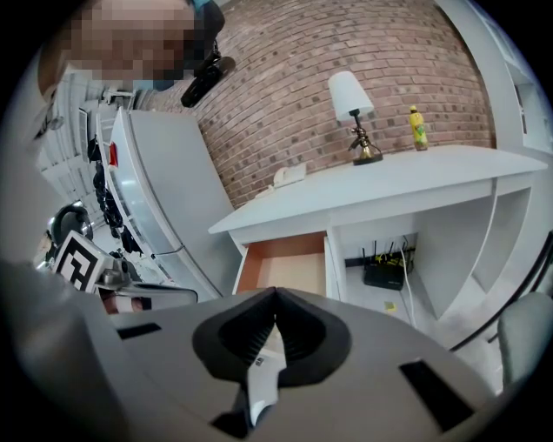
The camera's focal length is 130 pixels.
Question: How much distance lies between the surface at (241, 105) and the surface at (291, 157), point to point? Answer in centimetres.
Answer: 49.6cm.

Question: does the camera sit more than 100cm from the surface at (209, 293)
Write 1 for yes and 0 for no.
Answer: 0

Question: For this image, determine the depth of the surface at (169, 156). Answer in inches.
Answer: 22.9in.

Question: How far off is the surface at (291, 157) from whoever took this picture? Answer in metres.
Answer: 0.759m.

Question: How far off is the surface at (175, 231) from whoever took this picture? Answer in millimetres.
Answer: 579mm.

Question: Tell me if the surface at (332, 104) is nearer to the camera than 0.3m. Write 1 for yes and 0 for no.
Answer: 0

